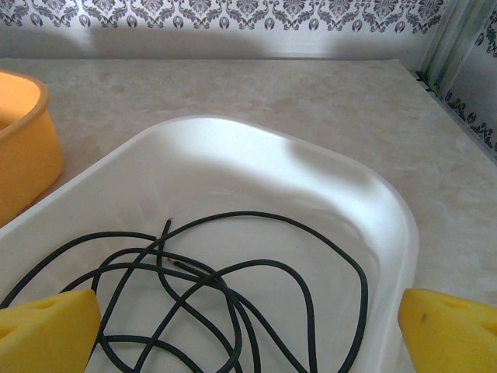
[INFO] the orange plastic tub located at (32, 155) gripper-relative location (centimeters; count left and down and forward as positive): (15, 0, 13)
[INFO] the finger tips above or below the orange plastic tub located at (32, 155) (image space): below
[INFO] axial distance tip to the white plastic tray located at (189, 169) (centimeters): 13
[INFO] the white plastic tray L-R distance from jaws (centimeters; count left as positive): 4
